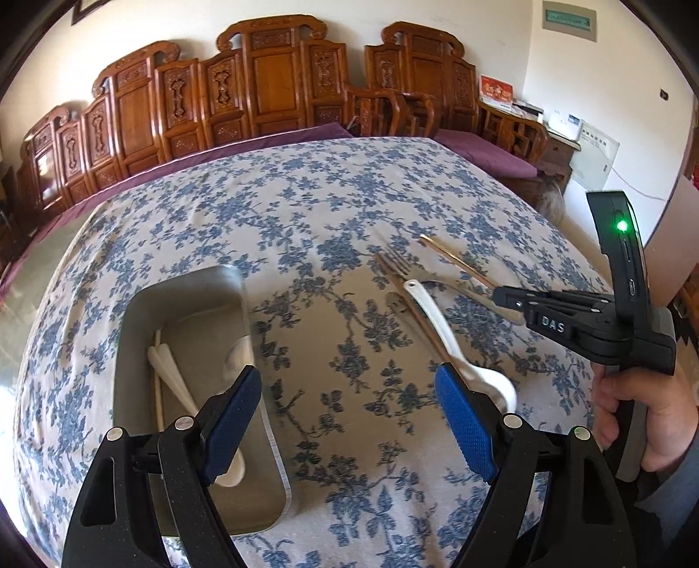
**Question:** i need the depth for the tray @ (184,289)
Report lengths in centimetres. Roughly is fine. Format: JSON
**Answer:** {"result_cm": 22}

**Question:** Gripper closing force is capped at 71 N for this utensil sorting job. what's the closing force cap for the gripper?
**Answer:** 71 N

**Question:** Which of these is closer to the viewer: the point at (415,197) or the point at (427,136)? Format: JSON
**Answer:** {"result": "point at (415,197)"}

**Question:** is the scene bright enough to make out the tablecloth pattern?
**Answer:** Yes, the light is good and the floral pattern shows clearly.

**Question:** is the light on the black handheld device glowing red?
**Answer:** No, the light on it is glowing green.

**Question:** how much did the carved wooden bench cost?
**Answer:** Can't tell from a photo.

